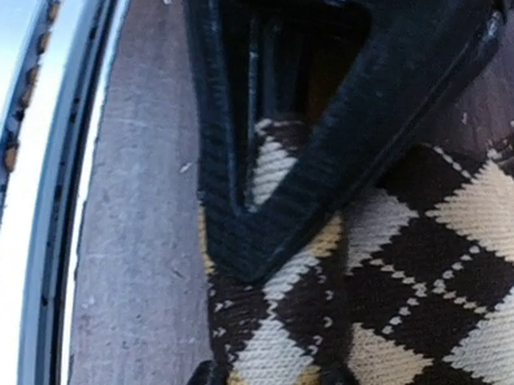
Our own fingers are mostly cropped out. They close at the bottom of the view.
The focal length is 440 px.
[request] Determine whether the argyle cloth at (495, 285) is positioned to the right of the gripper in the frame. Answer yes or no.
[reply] Yes
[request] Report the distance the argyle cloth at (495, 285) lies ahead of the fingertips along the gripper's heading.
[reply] 0.6in
